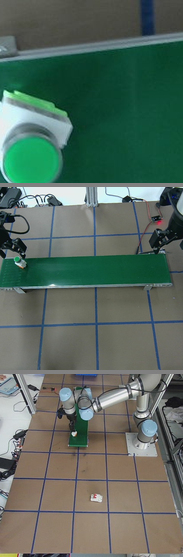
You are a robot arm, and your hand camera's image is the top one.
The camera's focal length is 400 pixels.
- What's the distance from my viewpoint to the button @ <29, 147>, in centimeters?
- 20.3 centimeters
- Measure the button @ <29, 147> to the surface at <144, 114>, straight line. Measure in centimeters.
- 8.0 centimeters
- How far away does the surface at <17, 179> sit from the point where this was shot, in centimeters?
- 20.5 centimeters
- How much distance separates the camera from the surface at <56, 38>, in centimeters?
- 29.3 centimeters
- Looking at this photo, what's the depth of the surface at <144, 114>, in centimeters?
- 25.1 centimeters
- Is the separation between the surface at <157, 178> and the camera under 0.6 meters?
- yes
